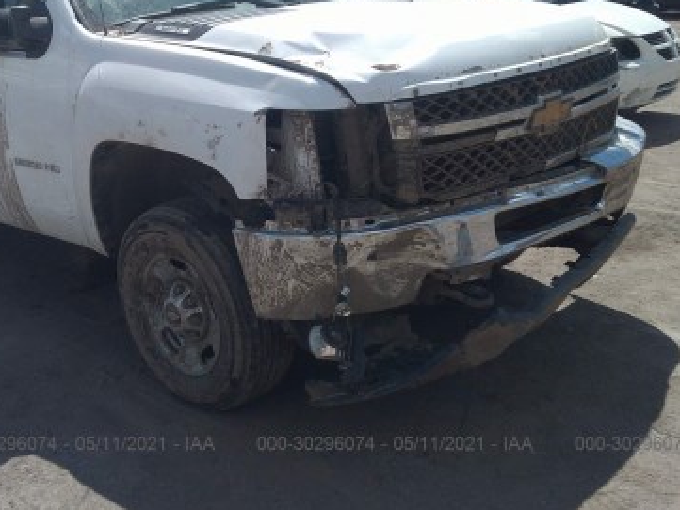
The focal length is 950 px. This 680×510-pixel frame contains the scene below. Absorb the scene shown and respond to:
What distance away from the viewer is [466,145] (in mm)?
3502

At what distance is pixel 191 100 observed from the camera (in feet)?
11.6

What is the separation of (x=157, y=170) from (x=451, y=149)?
1375 millimetres

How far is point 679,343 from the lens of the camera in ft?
15.2

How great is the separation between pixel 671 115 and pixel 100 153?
7280mm

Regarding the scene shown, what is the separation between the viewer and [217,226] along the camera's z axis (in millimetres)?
3735

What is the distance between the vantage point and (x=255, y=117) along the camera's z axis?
333 centimetres

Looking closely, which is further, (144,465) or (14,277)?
(14,277)

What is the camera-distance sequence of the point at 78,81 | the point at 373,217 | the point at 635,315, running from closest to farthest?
the point at 373,217, the point at 78,81, the point at 635,315

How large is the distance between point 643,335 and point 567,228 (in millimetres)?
1033

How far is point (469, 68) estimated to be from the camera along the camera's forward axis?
3.49m

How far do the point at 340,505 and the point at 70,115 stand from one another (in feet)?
6.54

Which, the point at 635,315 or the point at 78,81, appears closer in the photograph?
the point at 78,81

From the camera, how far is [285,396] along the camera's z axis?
4.27 m

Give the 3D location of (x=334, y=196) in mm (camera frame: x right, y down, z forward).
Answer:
(-22, -207, 3368)

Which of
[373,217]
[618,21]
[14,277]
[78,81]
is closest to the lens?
[373,217]

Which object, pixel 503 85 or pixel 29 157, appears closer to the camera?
pixel 503 85

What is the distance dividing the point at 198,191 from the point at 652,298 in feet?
8.41

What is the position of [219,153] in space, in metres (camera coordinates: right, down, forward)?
(-0.44, -0.37, 3.44)

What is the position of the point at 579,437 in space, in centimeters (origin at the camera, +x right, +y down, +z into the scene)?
(93, 71, 388)

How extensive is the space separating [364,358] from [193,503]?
83 cm

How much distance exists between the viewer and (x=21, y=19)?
4077 mm

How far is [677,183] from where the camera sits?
23.8ft
